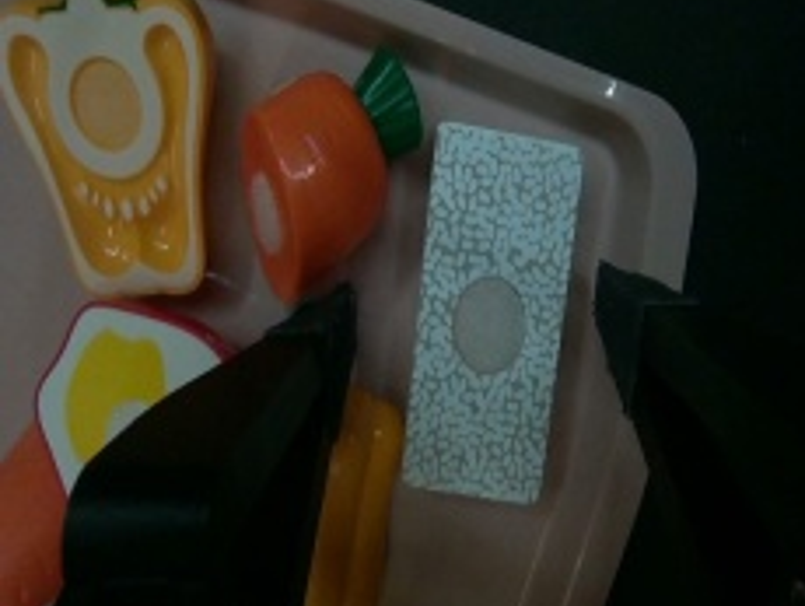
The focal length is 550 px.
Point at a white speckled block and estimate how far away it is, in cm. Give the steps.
Pixel: (491, 310)
Opposite edges: (420, 305), (559, 322)
Span in pixels = √((559 - 420)² + (322 - 305)²) = 140 px
Physical span ≈ 3.7 cm
Distance from the camera = focal length · physical span / span in pixels = 550 · 3.7 / 140 = 14.5 cm
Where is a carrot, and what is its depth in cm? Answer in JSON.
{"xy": [313, 169], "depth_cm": 13.0}
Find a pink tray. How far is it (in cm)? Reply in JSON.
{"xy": [666, 141], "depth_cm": 15.2}
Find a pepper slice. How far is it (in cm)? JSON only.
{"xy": [113, 113], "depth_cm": 13.6}
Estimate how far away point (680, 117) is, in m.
0.158
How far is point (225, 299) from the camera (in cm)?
16.2
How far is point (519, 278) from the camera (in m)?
0.144
